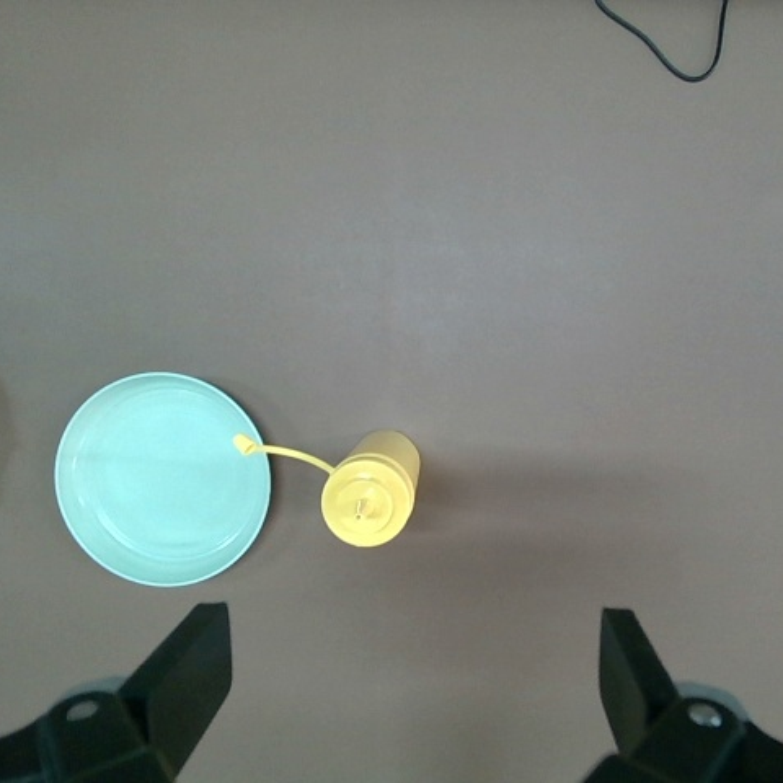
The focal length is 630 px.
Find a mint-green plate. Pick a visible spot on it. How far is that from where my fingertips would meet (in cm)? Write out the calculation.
Where the fingertips would meet: pixel (421, 624), depth ≈ 16.4 cm
Mint-green plate: pixel (159, 496), depth ≈ 59.3 cm
Forward = object depth - fingertip depth = 59.3 - 16.4 = 42.9 cm
Right of the fingertips ≈ -27.6 cm
Down from the fingertips ≈ 3.7 cm
Distance = sqrt(forward^2 + right^2 + down^2) = sqrt(42.9^2 + (-27.6)^2 + 3.7^2) = 51.1 cm
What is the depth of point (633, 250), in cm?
58.4
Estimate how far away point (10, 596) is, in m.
0.607
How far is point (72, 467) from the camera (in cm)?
58.0
